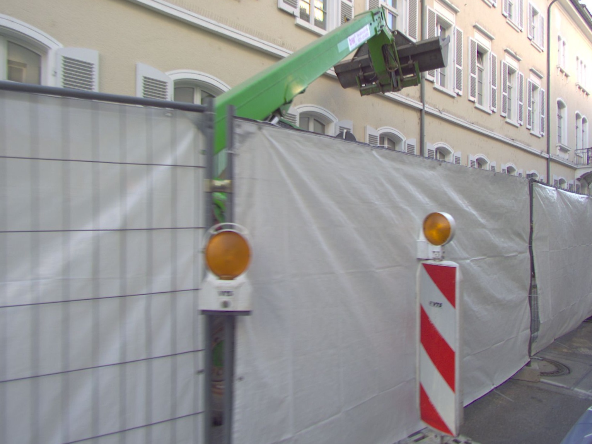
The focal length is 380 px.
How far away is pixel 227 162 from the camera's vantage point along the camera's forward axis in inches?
69.9

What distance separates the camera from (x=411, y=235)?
8.50ft

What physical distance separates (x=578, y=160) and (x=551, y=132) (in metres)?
4.64

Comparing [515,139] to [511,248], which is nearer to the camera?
[511,248]

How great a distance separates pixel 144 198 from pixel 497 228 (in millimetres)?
2924

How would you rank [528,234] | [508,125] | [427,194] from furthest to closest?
[508,125], [528,234], [427,194]

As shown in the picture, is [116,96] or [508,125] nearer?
[116,96]

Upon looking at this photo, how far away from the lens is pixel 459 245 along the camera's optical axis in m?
2.87

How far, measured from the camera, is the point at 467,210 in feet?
9.73

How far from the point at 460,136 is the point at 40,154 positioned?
44.6 feet

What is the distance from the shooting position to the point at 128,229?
1.60m

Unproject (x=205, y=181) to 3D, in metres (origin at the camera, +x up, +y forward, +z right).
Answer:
(0.17, 1.65, -0.39)

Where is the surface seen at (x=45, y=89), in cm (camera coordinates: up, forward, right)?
(47, 140, -92)

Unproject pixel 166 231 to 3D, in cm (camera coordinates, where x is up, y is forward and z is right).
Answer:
(-4, 155, -52)

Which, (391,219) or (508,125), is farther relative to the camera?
(508,125)

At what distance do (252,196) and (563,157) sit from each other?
23.1 metres

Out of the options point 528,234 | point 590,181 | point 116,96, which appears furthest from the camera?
point 590,181

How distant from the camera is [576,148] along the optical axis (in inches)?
869

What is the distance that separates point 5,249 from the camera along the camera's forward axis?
57.0 inches

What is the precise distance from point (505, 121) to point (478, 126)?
8.57 feet

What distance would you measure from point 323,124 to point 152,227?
2.92 ft

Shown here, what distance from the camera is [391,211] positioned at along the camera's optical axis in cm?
241

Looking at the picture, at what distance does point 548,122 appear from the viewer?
18.9 metres
